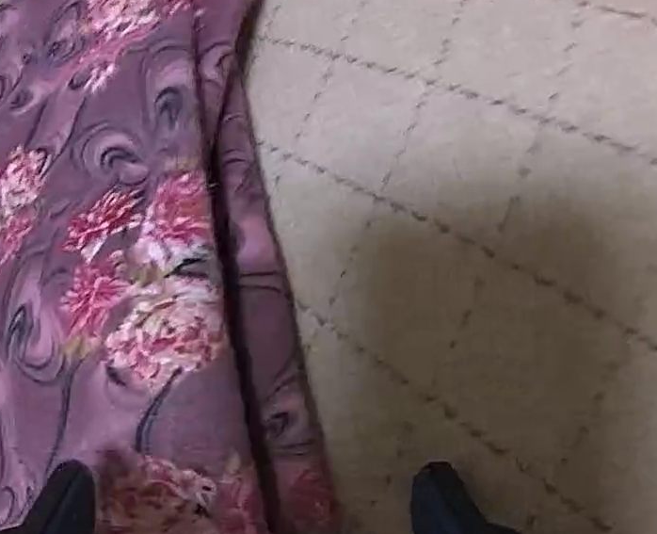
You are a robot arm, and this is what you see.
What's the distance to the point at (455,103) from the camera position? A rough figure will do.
About 12 centimetres
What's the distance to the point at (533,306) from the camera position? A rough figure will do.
About 10 centimetres
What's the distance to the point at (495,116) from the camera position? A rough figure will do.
About 11 centimetres
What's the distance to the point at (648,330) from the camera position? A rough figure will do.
About 9 centimetres
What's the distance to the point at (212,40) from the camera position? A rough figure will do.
About 16 centimetres
